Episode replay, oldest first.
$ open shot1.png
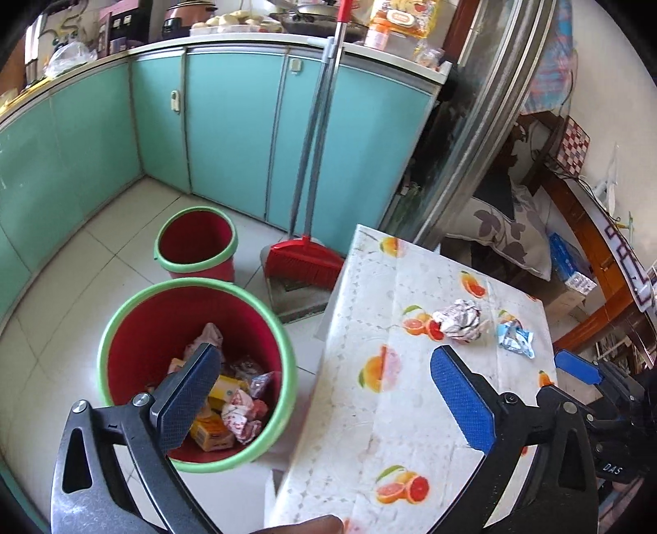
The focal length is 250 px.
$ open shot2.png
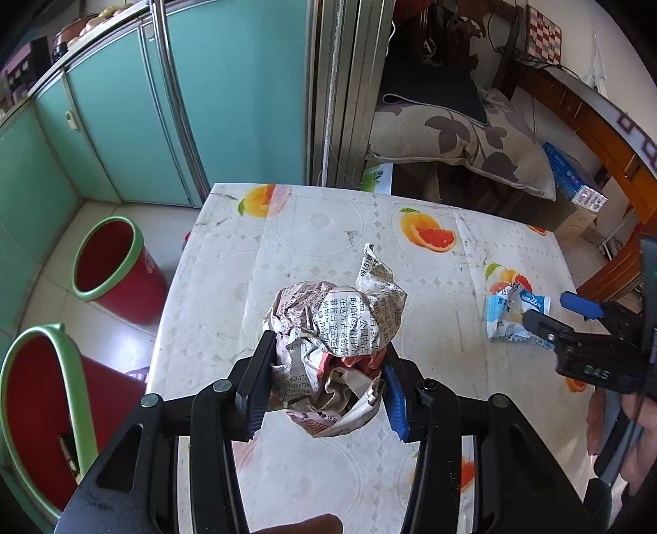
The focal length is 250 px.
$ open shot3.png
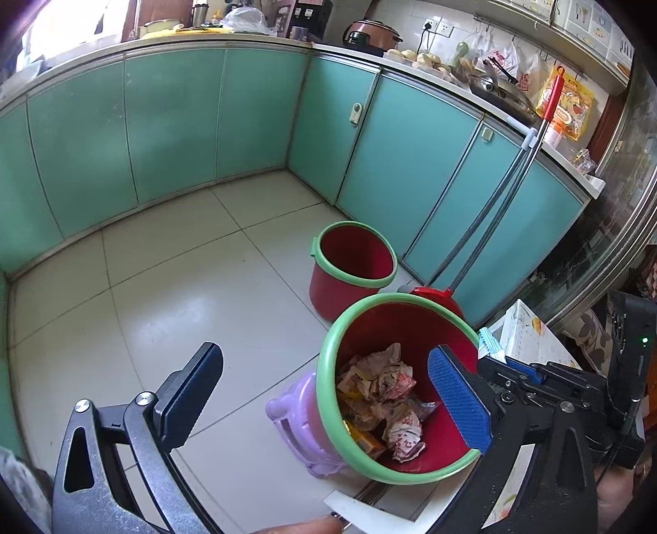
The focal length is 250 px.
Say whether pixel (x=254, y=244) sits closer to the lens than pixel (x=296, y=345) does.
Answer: no
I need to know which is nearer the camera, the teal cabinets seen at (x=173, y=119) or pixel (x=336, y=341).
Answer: pixel (x=336, y=341)
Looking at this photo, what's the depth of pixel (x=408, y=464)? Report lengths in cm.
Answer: 26.4 cm
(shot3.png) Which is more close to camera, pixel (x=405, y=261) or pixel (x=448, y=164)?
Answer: pixel (x=448, y=164)
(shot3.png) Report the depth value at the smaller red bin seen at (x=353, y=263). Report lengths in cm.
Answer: 88.1 cm
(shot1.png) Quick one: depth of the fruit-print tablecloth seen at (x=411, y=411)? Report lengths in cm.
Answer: 28.6 cm
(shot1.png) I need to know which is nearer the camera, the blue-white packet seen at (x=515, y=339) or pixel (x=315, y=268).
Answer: the blue-white packet seen at (x=515, y=339)
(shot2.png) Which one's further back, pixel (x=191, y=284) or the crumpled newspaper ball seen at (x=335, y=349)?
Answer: pixel (x=191, y=284)
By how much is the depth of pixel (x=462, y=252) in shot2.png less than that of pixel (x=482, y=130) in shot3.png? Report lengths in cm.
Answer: 32.9 cm
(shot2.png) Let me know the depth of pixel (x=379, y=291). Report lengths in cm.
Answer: 9.3 cm
